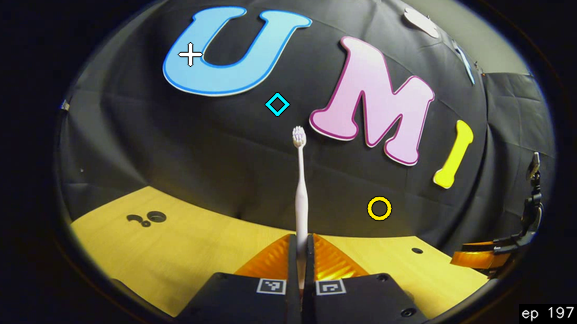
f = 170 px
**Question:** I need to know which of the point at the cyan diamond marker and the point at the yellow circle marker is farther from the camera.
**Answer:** The point at the yellow circle marker.

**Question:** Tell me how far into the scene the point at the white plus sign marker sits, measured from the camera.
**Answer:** 10.2 in.

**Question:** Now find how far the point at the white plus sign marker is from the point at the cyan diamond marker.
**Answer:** 10.3 in.

